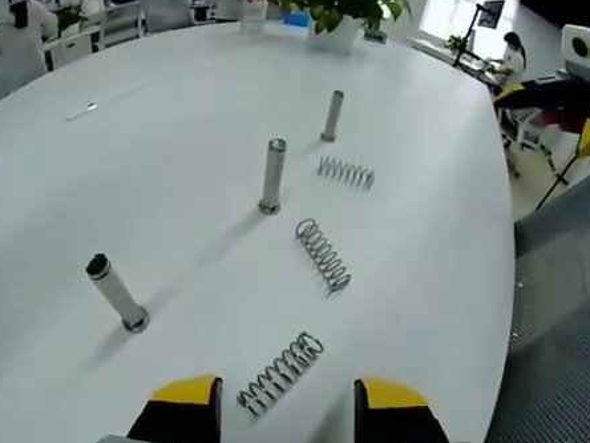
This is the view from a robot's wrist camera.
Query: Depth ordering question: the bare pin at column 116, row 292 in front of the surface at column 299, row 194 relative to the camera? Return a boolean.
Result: True
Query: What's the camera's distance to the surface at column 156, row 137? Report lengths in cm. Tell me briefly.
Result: Around 27.0 centimetres.
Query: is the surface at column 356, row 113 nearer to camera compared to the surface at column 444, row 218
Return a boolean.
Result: False
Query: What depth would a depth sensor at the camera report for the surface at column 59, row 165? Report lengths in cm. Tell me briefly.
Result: Somewhere near 22.6 centimetres.
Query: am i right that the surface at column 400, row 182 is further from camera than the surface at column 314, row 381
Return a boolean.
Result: True
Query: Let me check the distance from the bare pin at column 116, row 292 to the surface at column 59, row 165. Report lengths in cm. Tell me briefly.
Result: Somewhere around 23.5 centimetres.
